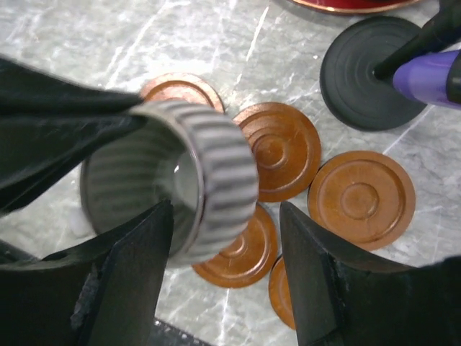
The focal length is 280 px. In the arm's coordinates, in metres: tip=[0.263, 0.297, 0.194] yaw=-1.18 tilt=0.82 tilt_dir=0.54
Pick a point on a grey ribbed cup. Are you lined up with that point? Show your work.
Grey ribbed cup: pixel (128, 176)
Where the gripper would land, going straight down: (225, 206)
Gap right in the picture ≈ -0.070 m
Gap up in the picture ≈ 0.013 m
Picture right, in the arm's axes = (cos(yaw), sin(yaw)) = (cos(-1.18), sin(-1.18)) = (0.381, -0.925)
Picture up, in the arm's axes = (-sin(yaw), cos(yaw)) = (0.925, 0.381)
Move = gap right × picture right + gap up × picture up = -0.070 × (0.381, -0.925) + 0.013 × (0.925, 0.381) = (-0.015, 0.070) m
Goal = tip + move = (0.263, 0.297) + (-0.015, 0.070) = (0.248, 0.367) m
Distance to move = √((-0.015)² + 0.070²) = 0.072 m
Lined up (within 0.02 m)? 0.072 ≥ 0.02, so no
